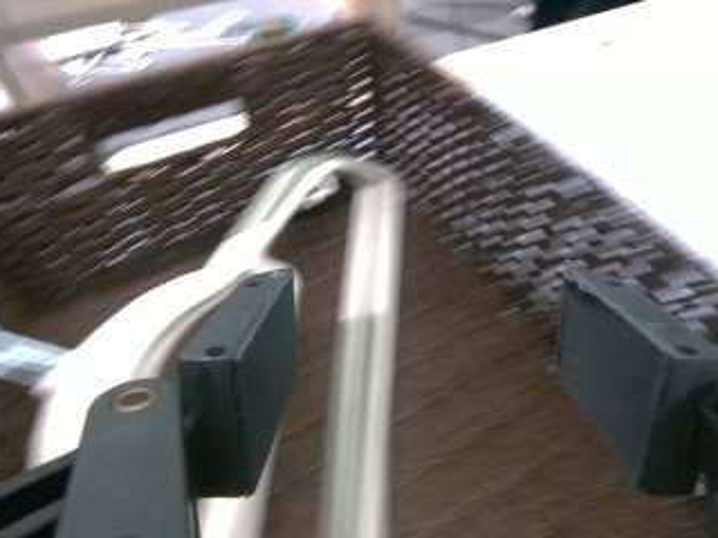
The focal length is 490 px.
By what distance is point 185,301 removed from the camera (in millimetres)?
249

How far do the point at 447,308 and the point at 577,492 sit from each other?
0.119m

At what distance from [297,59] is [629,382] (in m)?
0.273

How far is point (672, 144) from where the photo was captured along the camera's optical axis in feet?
1.280

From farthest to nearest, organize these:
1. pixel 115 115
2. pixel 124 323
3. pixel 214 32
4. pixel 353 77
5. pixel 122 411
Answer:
pixel 214 32, pixel 353 77, pixel 115 115, pixel 124 323, pixel 122 411

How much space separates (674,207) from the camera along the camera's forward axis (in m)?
0.344

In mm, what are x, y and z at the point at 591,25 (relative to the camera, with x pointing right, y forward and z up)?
(276, 558, 289)

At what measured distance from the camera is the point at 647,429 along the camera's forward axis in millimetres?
71

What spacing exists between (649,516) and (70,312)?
0.332m

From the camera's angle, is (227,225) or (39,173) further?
(227,225)

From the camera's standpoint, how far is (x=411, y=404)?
257 millimetres

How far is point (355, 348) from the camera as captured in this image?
278 millimetres

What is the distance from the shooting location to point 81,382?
21.5 cm

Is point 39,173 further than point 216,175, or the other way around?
point 216,175

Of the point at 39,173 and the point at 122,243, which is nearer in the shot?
the point at 39,173

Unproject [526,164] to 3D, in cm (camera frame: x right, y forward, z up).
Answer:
(7.7, 21.8, 4.8)

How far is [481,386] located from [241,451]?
0.677 feet

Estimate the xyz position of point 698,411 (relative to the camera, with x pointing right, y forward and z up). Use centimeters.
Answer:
(5.0, 6.7, -2.1)

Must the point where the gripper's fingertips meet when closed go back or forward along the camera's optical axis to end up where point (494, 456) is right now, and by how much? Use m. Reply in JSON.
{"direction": "forward", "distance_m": 0.124}

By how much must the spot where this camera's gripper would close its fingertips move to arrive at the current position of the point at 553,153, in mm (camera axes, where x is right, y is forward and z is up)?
(65, 87, 56)

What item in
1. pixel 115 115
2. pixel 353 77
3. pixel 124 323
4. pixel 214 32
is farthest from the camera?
pixel 214 32

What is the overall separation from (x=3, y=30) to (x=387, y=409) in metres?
1.589

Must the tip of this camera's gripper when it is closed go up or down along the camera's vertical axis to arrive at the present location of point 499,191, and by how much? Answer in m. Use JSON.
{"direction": "up", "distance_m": 0.047}

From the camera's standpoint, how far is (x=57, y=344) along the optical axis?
0.291 meters

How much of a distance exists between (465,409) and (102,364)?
175 millimetres

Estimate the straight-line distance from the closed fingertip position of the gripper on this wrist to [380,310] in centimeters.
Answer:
18.2

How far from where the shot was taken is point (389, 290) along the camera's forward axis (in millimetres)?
305
